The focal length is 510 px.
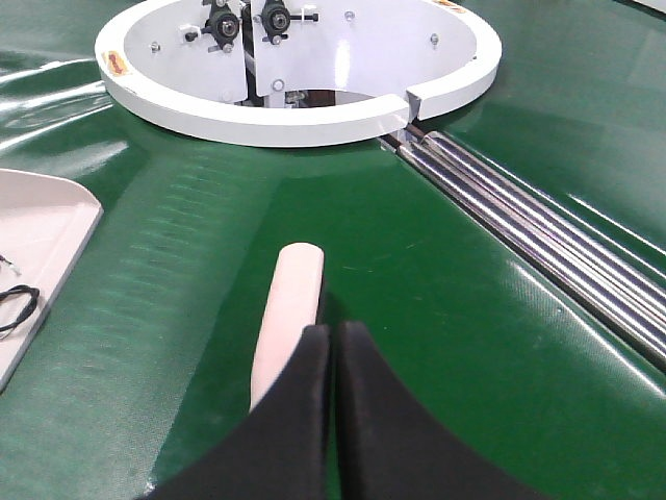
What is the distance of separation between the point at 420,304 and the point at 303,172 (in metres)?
0.230

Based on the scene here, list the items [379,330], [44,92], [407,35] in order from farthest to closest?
1. [407,35]
2. [44,92]
3. [379,330]

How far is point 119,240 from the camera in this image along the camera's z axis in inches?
19.85

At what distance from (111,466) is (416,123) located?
21.37 inches

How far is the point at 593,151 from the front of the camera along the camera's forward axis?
0.668 meters

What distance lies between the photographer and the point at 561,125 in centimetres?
72.0

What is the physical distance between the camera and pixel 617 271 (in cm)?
49.9

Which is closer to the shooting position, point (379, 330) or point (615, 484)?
point (615, 484)

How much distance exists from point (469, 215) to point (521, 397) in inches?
8.67

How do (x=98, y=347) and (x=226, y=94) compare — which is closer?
(x=98, y=347)

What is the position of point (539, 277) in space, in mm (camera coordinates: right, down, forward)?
(196, 41, 486)

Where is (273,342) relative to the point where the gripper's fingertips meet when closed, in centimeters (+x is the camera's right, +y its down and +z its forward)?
(-4.0, 4.4, 23.3)

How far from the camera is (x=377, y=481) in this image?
62 millimetres

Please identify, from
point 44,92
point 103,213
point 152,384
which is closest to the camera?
point 152,384

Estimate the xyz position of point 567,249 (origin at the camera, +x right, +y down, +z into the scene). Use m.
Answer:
(0.237, 0.016, 0.520)

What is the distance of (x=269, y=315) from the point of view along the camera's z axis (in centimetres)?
37.4

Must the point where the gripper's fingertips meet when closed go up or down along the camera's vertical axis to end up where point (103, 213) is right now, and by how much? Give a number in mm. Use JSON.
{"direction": "up", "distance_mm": 51}

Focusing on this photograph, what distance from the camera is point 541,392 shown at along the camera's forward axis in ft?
1.292

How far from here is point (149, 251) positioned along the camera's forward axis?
0.494 meters

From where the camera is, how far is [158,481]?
1.103 ft

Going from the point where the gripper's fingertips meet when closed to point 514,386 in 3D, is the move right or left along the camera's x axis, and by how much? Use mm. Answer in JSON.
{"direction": "right", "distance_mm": 140}

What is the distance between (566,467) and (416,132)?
0.448 metres

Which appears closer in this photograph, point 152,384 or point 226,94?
point 152,384

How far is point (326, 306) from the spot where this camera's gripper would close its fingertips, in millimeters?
333

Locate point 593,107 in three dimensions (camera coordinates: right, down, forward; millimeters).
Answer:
(387, -186, 766)

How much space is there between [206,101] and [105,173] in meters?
0.148

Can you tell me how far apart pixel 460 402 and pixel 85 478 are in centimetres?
26.2
